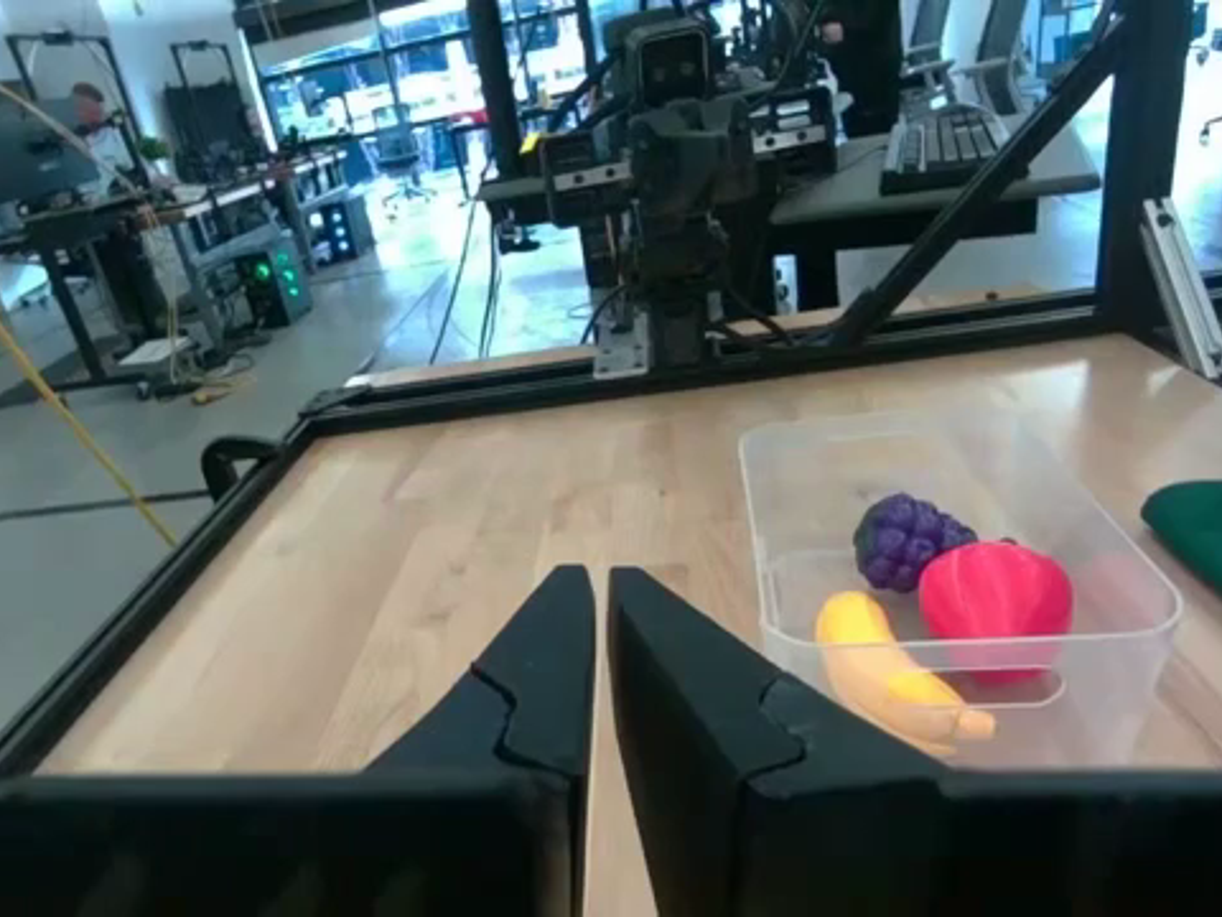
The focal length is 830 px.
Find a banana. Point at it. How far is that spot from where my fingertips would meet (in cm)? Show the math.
Where the fingertips would meet: pixel (605, 610), depth ≈ 11.0 cm
Banana: pixel (897, 696), depth ≈ 30.2 cm
Forward = object depth - fingertip depth = 30.2 - 11.0 = 19.2 cm
Right of the fingertips ≈ 12.6 cm
Down from the fingertips ≈ 6.6 cm
Distance = √(forward² + right² + down²) = √(19.2² + 12.6² + 6.6²) = 23.9 cm
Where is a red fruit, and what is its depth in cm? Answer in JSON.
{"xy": [994, 587], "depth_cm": 34.0}
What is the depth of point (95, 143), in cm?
424.1
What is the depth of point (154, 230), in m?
4.232
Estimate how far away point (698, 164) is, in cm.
47.8
